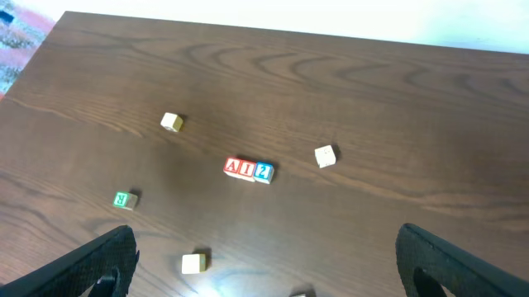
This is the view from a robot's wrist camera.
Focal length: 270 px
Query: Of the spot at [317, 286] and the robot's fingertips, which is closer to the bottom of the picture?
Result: the spot at [317, 286]
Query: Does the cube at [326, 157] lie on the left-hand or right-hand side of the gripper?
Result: right
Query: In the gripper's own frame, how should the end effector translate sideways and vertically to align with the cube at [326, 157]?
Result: right: 11.4 centimetres / down: 14.9 centimetres
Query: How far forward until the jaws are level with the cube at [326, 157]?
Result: 36.5 centimetres
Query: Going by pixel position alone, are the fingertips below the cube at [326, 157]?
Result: yes
